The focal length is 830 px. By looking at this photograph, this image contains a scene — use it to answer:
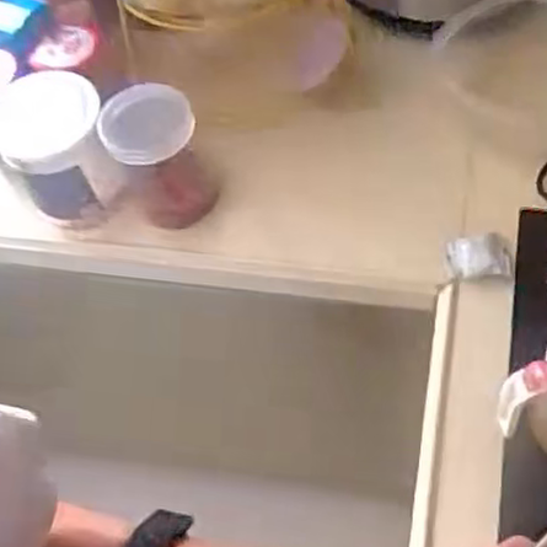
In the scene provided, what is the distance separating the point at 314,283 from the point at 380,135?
179 mm

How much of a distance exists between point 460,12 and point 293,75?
0.185 m

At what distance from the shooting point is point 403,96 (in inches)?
33.29

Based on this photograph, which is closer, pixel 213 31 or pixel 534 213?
pixel 534 213

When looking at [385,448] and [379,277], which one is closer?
[379,277]

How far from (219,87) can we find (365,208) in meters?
0.203

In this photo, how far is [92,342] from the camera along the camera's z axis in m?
0.913

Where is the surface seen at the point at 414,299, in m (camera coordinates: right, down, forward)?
(0.129, 0.023, 0.750)

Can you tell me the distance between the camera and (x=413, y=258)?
0.767m

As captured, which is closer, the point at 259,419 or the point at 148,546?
the point at 148,546

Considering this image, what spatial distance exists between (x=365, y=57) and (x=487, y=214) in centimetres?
21.9

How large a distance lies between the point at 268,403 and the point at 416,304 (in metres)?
0.251

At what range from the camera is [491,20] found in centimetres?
82.8

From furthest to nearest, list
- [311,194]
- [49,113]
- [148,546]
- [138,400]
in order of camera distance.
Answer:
[138,400], [311,194], [49,113], [148,546]

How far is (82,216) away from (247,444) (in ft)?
1.053

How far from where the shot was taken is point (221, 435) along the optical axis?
3.104 ft

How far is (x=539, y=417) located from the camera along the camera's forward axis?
637 mm

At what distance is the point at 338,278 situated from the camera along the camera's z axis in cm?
76.9

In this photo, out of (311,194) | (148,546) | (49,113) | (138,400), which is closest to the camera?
(148,546)

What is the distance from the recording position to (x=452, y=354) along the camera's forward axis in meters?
0.733

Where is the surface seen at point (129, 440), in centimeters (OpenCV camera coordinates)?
(-15.7, 18.5, 94.8)

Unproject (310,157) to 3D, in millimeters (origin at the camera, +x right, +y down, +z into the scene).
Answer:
(39, -120, 858)

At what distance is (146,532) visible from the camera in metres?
0.428
